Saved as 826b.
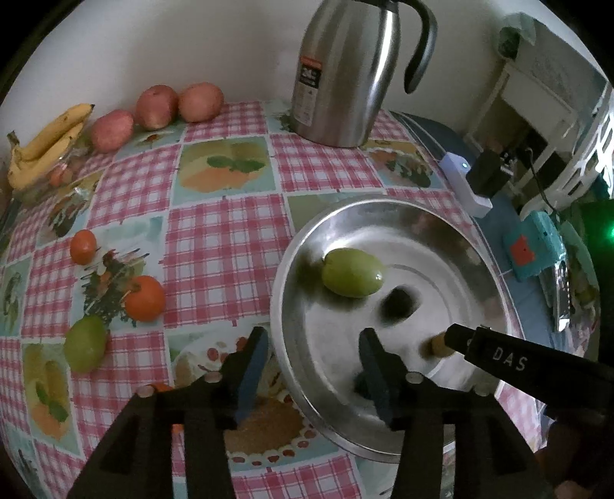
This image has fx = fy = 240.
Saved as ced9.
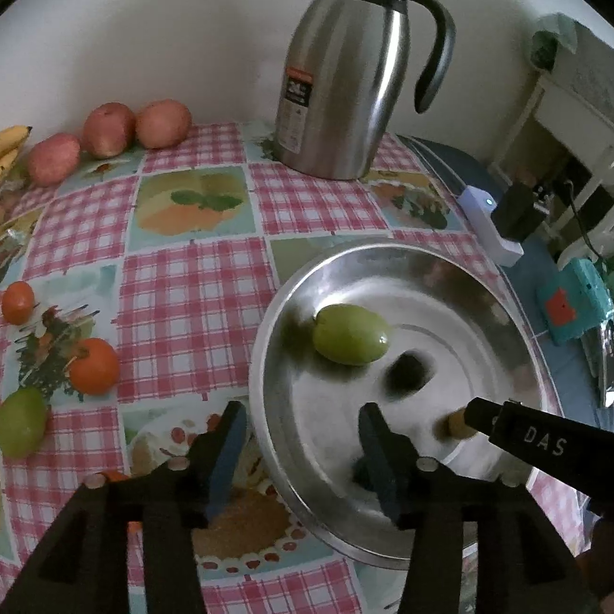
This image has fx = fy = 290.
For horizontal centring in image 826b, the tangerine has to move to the right.
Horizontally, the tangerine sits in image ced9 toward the left.
